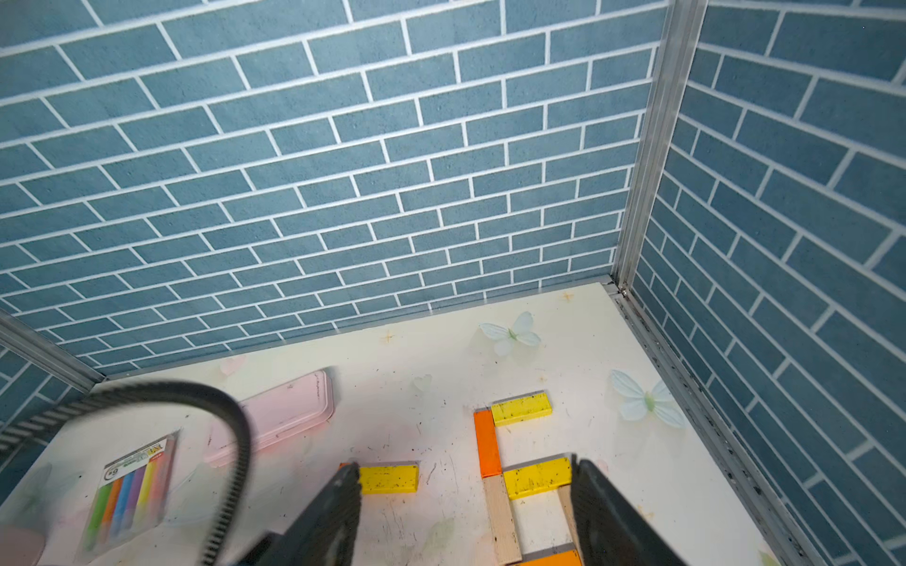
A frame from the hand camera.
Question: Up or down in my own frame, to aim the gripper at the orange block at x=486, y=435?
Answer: Down.

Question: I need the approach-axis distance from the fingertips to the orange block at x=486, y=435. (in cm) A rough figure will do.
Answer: 28 cm.

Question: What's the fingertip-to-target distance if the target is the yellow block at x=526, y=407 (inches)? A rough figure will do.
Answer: 17 in.

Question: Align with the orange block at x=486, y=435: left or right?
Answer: Right.

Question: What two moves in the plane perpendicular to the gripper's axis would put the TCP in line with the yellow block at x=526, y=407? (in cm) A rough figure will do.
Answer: 11 cm right; 28 cm down.

